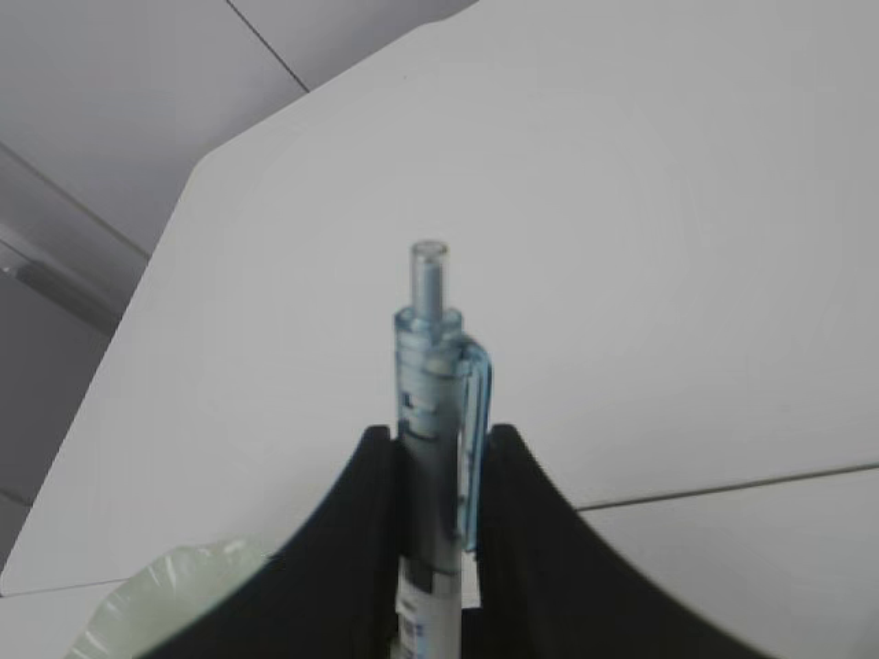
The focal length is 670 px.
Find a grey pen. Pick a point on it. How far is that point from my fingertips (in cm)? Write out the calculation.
Where the fingertips would meet: at (436, 444), depth ≈ 12.1 cm
Grey pen: at (444, 370), depth ≈ 10.1 cm
Ahead = object depth − fingertip depth = 10.1 − 12.1 = -2.0 cm
Right of the fingertips ≈ 0.1 cm
Down from the fingertips ≈ -1.5 cm
Total distance = √(ahead² + right² + down²) = √((-2.0)² + 0.1² + (-1.5)²) = 2.5 cm
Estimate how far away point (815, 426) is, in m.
0.287
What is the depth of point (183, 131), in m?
1.004
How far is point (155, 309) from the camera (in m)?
0.777
